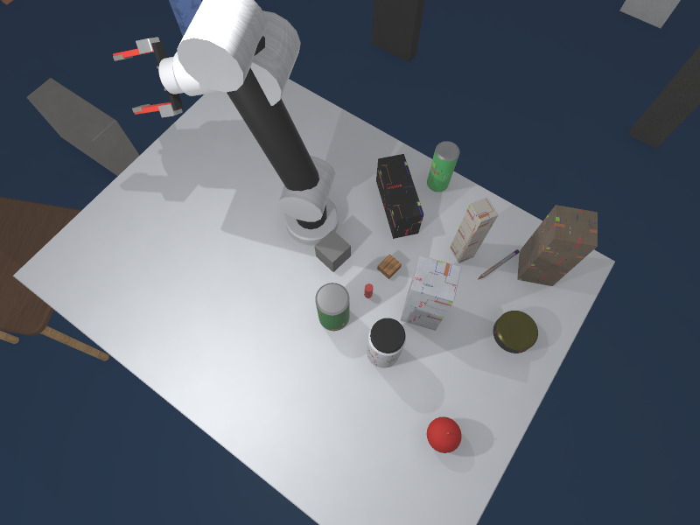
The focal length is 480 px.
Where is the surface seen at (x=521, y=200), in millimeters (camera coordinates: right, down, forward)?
(776, -280, 2169)

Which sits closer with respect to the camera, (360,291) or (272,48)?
(272,48)

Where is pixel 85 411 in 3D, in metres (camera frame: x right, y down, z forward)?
(-1.000, 0.564, 1.806)

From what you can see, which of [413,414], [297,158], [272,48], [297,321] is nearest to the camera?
[272,48]

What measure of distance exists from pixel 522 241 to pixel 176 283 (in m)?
0.788

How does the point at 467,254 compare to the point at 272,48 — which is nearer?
the point at 272,48

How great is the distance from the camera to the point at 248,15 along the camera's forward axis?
2.119 feet

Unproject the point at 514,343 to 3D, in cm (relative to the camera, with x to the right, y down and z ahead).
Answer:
(33.3, 16.4, 97.0)

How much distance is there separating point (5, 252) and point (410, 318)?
1383 millimetres

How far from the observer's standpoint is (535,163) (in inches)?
88.55

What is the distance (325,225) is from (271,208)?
0.148m

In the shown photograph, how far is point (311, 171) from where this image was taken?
908mm

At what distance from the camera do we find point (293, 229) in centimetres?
107.2

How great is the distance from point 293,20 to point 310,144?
5.764ft

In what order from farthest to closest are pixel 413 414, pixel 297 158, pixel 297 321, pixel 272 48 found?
pixel 297 321
pixel 413 414
pixel 297 158
pixel 272 48

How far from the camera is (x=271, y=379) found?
97.6 cm

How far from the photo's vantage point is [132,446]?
5.765 ft

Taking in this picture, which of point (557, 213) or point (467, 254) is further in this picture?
point (467, 254)

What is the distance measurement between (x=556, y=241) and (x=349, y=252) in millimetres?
422

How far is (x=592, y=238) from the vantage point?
869 mm

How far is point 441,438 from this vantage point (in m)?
0.877

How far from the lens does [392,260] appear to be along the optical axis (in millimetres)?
1058

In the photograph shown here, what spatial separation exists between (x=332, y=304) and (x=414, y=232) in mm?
299
